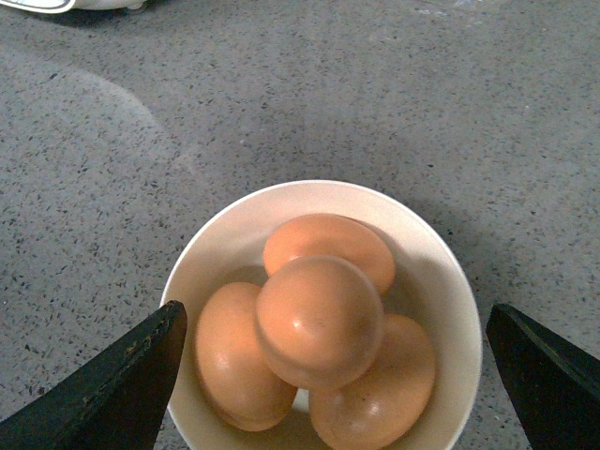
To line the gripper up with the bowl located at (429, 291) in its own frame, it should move 0.045 m to the right and 0.028 m down.
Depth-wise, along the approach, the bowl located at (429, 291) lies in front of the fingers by 0.043 m.
